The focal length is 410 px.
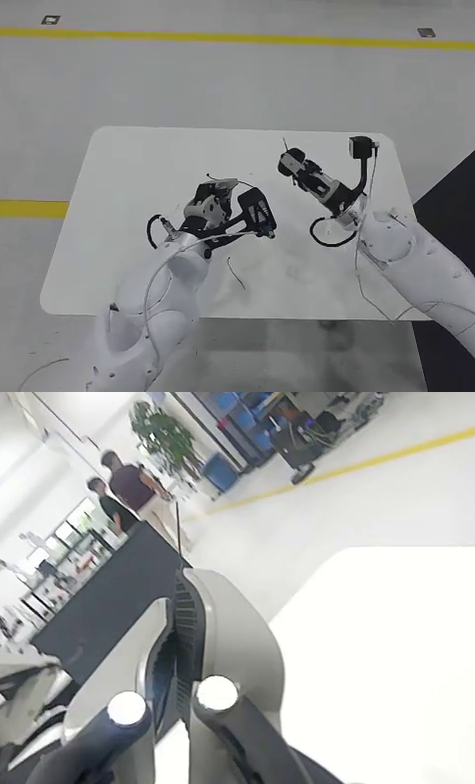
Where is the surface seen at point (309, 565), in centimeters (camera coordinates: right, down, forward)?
(46.6, -13.9, 261.1)

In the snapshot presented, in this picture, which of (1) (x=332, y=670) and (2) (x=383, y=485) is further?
(2) (x=383, y=485)

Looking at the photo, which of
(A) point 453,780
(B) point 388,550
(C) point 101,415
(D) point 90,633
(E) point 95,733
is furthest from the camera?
(C) point 101,415

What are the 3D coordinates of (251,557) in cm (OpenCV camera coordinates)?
(15.7, -25.4, 347.7)

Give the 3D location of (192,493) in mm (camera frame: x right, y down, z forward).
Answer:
(-603, -1482, 6372)

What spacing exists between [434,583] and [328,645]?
0.15 m

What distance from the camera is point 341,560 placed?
761 mm

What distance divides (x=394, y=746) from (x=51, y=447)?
7150 millimetres

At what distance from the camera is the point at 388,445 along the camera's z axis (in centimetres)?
310.4

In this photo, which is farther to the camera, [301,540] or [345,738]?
[301,540]

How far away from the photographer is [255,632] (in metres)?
0.10

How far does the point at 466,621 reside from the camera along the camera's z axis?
18.67 inches

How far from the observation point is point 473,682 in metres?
0.41

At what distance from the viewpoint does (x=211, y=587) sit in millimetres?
114

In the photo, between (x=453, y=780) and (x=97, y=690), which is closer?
(x=97, y=690)

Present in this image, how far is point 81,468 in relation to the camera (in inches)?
254.57

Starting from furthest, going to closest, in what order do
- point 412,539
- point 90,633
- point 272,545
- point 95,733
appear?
1. point 272,545
2. point 412,539
3. point 90,633
4. point 95,733

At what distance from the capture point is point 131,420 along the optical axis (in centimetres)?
603.2

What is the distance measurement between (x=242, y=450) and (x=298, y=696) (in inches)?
216.94

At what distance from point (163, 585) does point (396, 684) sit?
4.657 ft

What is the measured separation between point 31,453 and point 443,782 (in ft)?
24.02

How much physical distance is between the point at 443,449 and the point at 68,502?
548.2 centimetres

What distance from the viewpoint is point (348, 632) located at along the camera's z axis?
0.60 m
